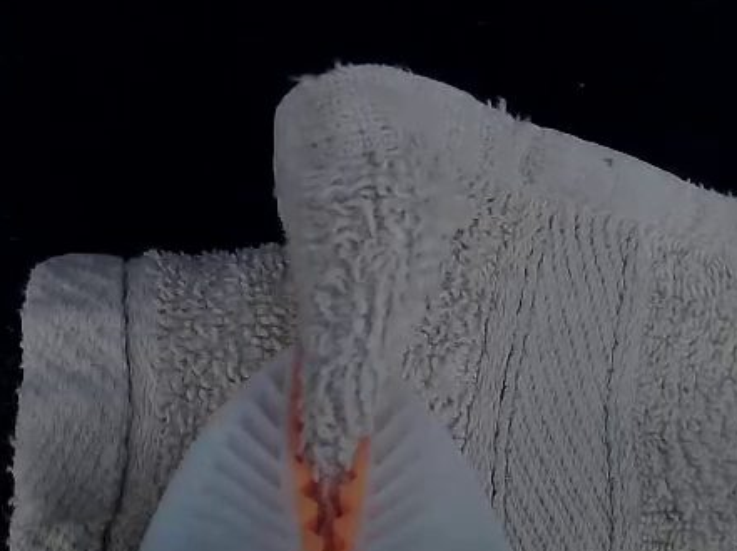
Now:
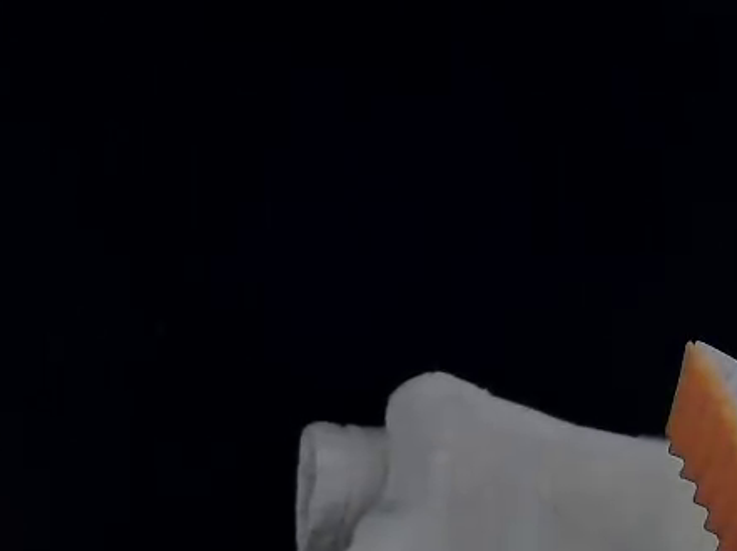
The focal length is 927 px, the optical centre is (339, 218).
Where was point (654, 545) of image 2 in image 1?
out of view
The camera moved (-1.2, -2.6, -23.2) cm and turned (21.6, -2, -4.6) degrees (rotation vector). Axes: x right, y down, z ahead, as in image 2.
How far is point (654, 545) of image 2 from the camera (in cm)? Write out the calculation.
In image 1: out of view, so can't triangulate
Depth: about 33.0 cm
